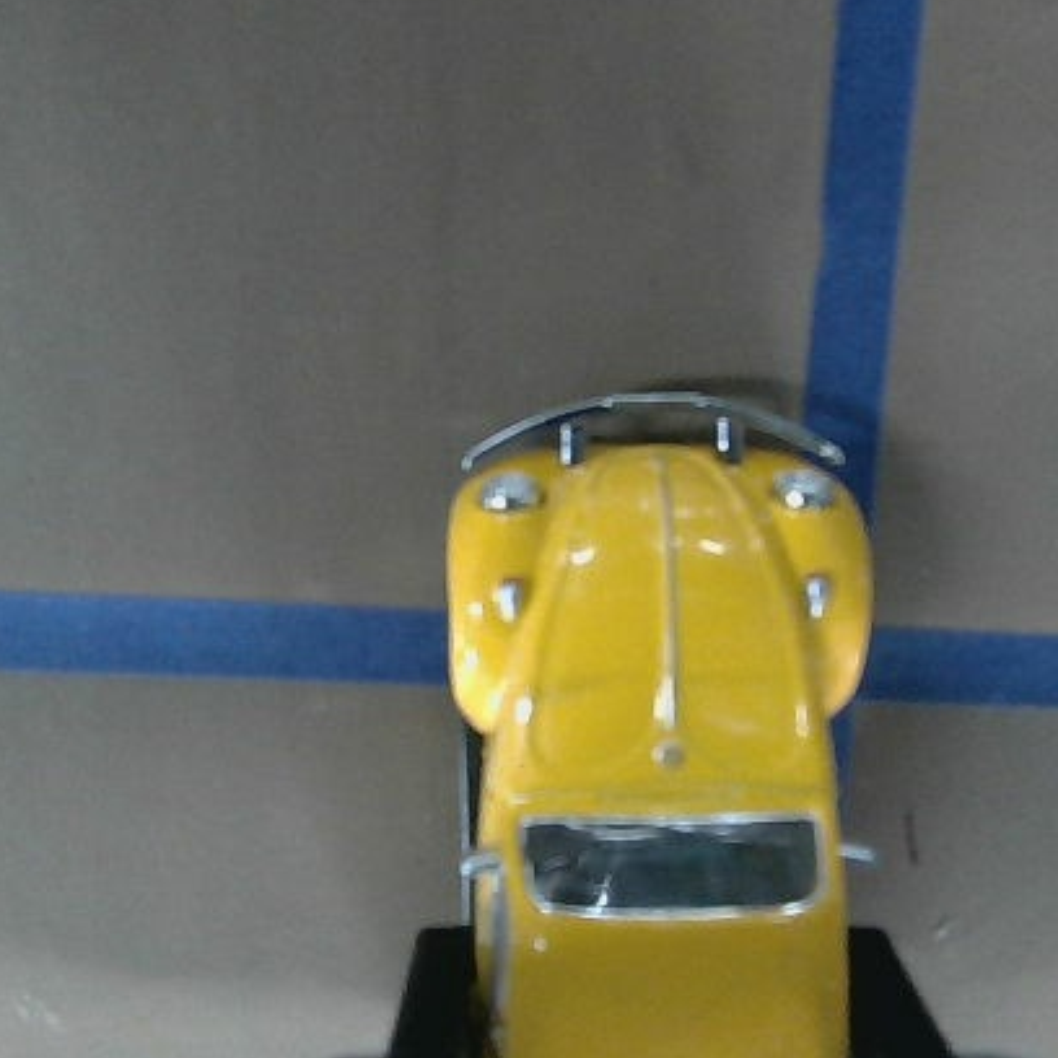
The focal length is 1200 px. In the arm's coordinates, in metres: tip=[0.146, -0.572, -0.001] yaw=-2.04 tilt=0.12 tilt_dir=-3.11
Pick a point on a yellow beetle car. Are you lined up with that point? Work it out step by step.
Yellow beetle car: pixel (659, 579)
Going straight down, the gripper lands at: (656, 961)
Error right in the picture ≈ -0.003 m
Error up in the picture ≈ 0.062 m
Picture right, in the arm's axes = (cos(yaw), sin(yaw)) = (cos(-2.04), sin(-2.04)) = (-0.452, -0.892)
Picture up, in the arm's axes = (-sin(yaw), cos(yaw)) = (0.892, -0.452)
Move = error right × picture right + error up × picture up = -0.003 × (-0.452, -0.892) + 0.062 × (0.892, -0.452) = (0.057, -0.025) m
Goal = tip + move = (0.146, -0.572) + (0.057, -0.025) = (0.203, -0.597) m
Distance to move = √(0.057² + (-0.025)²) = 0.062 m
Lined up (within 0.02 m)? 0.062 ≥ 0.02, so no
